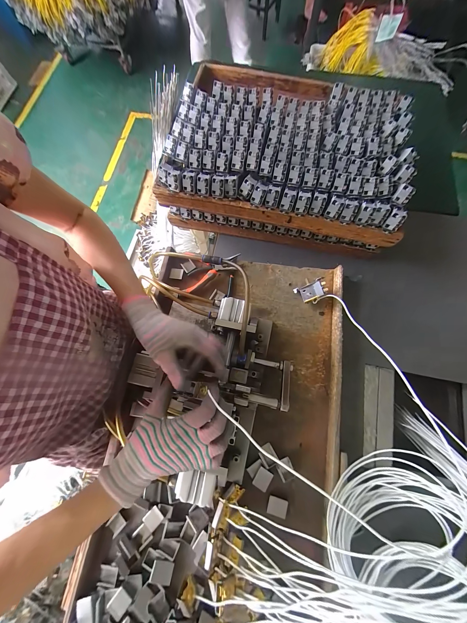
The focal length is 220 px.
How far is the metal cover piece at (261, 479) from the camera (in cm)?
37.5
